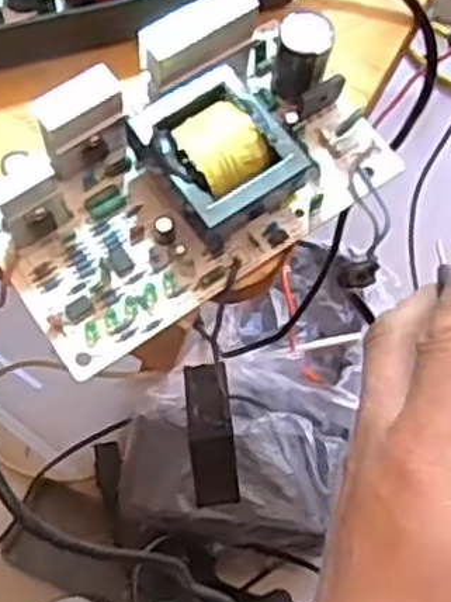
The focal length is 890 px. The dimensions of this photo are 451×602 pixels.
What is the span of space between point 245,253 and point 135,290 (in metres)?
0.045

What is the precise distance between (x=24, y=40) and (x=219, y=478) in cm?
25.4

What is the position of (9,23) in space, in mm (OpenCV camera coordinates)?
(-92, -117, 368)

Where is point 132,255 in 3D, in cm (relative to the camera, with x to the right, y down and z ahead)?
(-3.6, -1.8, 34.4)

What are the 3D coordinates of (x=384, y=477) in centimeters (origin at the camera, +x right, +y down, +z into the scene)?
(5.3, 5.9, 30.3)

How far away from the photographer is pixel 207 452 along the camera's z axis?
1.569 feet

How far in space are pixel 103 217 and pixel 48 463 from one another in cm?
52.5

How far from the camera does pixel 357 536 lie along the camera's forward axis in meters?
0.303

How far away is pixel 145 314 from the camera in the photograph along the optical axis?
13.27 inches

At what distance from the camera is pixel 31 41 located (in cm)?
37.5

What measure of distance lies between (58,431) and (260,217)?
548mm

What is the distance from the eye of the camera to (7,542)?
824 millimetres

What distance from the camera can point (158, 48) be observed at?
0.324 m

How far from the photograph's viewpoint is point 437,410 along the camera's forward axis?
30.7 cm

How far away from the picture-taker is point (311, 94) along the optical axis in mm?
354

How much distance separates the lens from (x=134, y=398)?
0.849m
